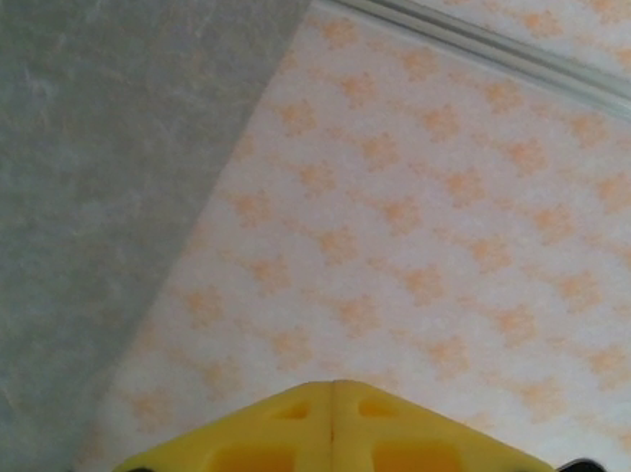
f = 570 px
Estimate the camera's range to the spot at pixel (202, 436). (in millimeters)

approx. 74 mm

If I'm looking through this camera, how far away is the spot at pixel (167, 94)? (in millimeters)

approx. 479 mm

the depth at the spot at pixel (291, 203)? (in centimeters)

approx. 76 cm

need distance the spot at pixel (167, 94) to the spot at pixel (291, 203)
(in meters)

approx. 0.31 m

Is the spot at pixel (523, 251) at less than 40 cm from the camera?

no

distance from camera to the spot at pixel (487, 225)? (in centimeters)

approx. 74 cm

